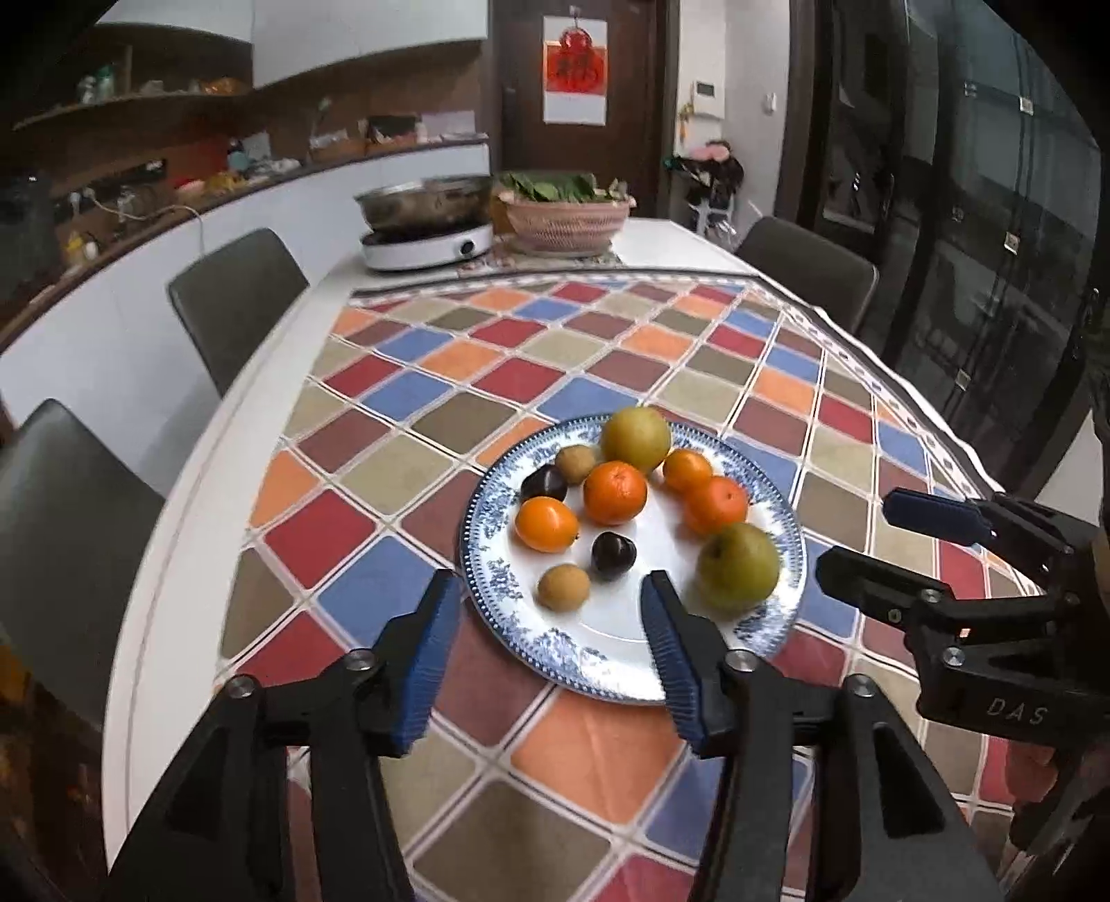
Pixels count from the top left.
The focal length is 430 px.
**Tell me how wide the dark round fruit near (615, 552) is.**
2.5 centimeters.

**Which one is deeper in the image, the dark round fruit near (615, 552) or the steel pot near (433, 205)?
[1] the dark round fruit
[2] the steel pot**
2

